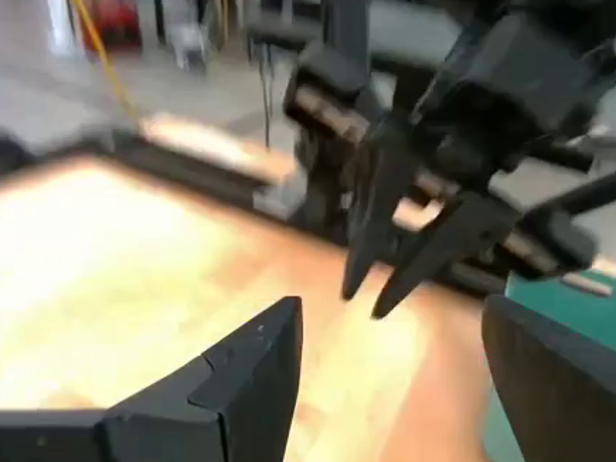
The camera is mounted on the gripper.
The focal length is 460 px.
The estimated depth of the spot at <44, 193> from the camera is 581 mm.
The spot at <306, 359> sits 394 mm from the camera.
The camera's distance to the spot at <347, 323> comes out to 433 mm.
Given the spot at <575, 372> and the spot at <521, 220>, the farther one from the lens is the spot at <521, 220>.
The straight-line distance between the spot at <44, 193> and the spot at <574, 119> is 584 mm.
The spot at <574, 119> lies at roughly 187 mm from the camera.
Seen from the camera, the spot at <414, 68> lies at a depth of 820 mm.
